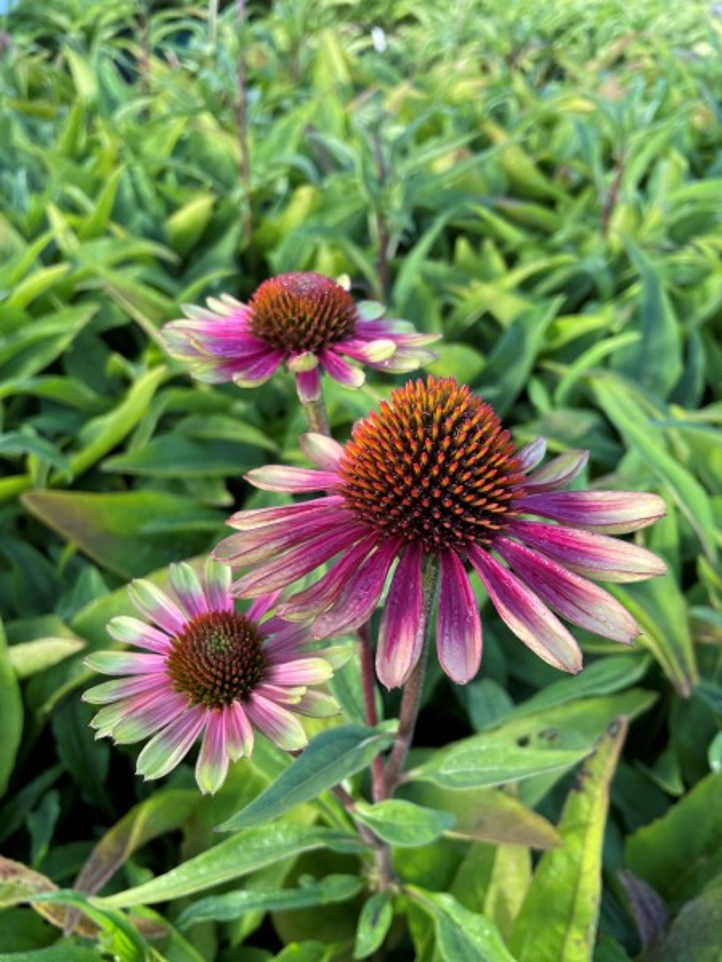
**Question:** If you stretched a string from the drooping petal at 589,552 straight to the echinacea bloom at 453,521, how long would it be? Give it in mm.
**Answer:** 26 millimeters

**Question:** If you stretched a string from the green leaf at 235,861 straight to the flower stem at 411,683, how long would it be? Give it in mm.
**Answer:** 70 millimeters

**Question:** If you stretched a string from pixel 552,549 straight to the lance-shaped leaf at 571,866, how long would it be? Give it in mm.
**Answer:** 107 millimeters

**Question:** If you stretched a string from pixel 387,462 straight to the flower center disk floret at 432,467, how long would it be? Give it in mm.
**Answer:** 9 millimeters

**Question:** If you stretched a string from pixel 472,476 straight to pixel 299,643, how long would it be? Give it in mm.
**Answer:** 52 millimeters

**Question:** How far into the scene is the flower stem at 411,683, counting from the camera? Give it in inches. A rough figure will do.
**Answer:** 10 inches

